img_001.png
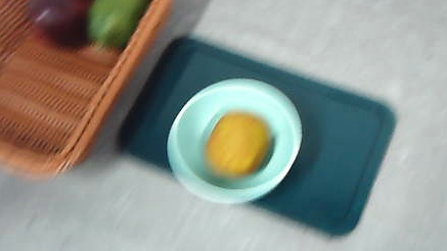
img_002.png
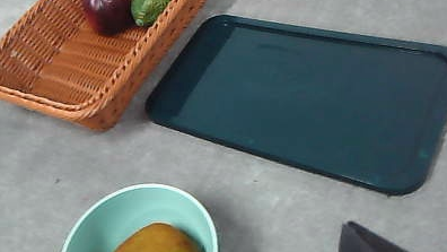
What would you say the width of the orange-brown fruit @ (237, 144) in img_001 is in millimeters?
approximately 58 mm

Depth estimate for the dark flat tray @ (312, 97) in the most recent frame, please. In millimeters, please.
approximately 475 mm

